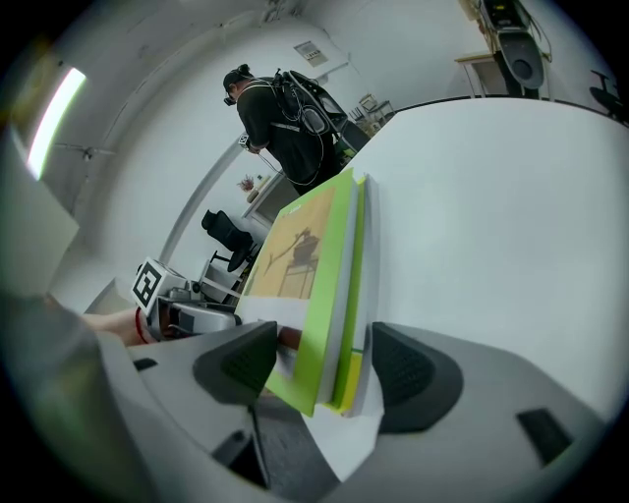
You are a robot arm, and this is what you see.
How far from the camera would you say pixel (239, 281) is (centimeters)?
around 252.9 centimeters
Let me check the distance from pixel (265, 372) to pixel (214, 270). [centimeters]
around 284.6 centimeters
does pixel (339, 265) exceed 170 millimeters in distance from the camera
no
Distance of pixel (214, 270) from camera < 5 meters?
yes
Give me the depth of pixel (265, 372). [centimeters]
around 7.3 centimeters
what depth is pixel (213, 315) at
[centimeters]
around 13.0 centimeters
